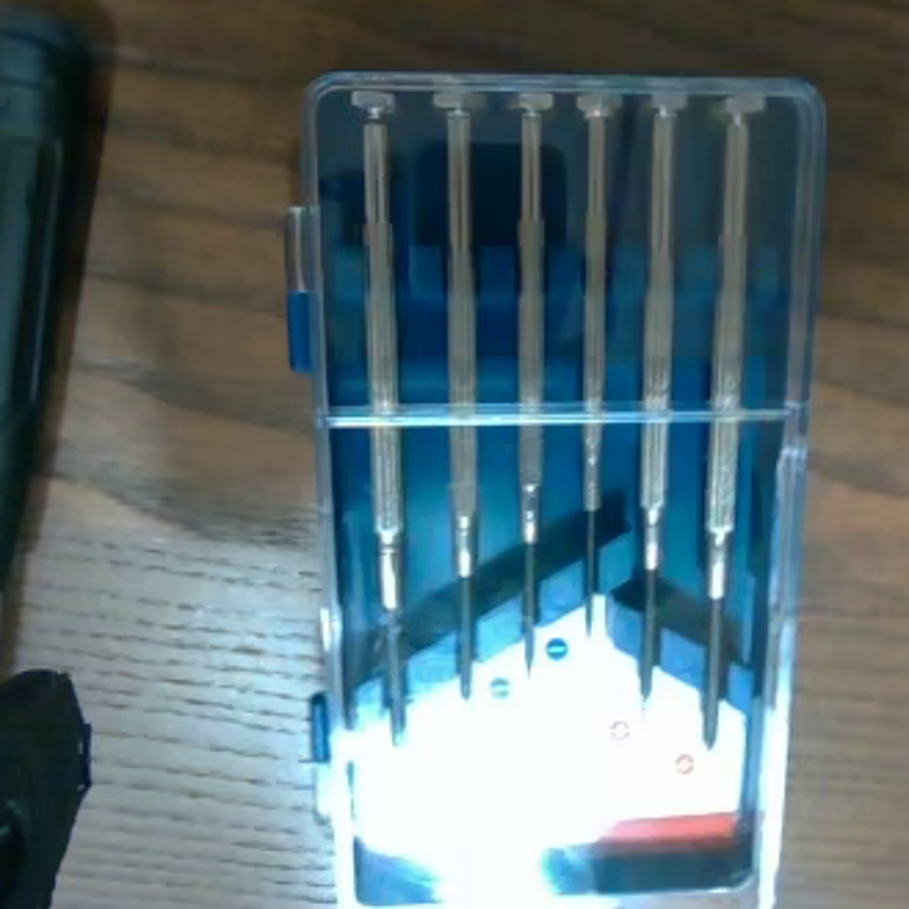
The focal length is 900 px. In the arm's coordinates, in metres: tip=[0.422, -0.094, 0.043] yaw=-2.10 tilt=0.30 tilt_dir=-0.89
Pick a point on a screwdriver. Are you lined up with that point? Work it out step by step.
Screwdriver: pixel (17, 78)
Spot straight below the gripper: (488, 584)
Error right in the image ≈ -0.062 m
Error up in the image ≈ 0.073 m
Image right, in the arm's axes = (cos(yaw), sin(yaw)) = (cos(-2.10), sin(-2.10)) = (-0.505, -0.863)
Image up, in the arm's axes = (-sin(yaw), cos(yaw)) = (0.863, -0.505)
Move = error right * image right + error up * image up = -0.062 * (-0.505, -0.863) + 0.073 * (0.863, -0.505) = (0.094, 0.017) m
New position = tip + move = (0.422, -0.094) + (0.094, 0.017) = (0.516, -0.077) m
Length of the move = sqrt(0.094^2 + 0.017^2) = 0.096 m
Lined up (within 0.02 m)? 0.096 >= 0.02, so no
